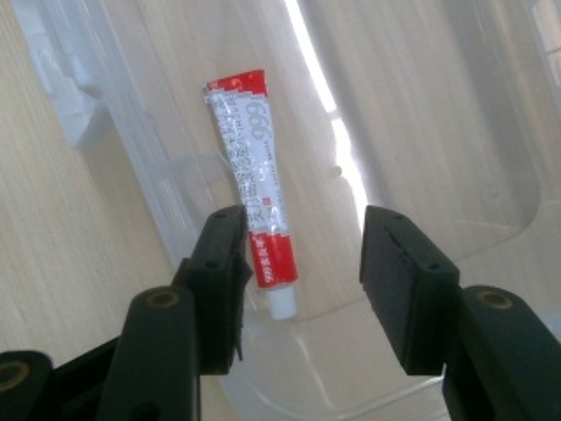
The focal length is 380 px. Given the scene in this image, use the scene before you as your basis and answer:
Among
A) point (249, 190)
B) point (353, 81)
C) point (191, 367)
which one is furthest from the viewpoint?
point (353, 81)

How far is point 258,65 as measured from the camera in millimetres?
209

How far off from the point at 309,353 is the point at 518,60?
205 mm

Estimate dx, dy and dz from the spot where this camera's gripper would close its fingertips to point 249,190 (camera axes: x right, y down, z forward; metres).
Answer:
(-0.021, -0.017, 0.081)

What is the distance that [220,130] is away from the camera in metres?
0.196

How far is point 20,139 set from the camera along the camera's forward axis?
7.98 inches

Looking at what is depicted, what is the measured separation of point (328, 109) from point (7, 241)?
0.628 ft

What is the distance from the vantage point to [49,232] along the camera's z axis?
0.673 feet

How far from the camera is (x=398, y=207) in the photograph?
219 mm

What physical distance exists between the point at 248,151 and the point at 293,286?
80mm

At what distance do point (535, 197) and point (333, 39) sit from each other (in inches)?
5.80

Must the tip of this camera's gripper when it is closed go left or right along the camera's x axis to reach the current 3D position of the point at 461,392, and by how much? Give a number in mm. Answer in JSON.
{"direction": "right", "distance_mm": 27}

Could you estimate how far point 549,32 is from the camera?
0.220 m

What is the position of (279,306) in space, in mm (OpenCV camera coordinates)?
(-1, 50, 198)

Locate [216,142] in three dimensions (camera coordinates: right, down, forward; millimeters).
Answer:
(-35, -37, 209)

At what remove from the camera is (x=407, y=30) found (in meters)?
0.214

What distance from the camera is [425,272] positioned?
0.238 ft

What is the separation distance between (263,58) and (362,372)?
0.186 m

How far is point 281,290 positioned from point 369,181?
0.257 feet

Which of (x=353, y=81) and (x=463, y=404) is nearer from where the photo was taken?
(x=463, y=404)

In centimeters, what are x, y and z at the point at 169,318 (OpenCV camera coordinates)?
(-1.9, 1.8, 6.3)

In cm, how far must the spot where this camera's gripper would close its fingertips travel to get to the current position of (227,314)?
4.3

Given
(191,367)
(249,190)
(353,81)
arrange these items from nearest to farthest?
1. (191,367)
2. (249,190)
3. (353,81)

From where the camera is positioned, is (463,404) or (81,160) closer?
(463,404)

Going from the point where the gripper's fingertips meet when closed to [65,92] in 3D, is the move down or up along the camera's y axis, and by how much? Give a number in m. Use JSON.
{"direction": "up", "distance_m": 0.053}

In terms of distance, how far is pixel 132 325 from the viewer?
0.062 meters
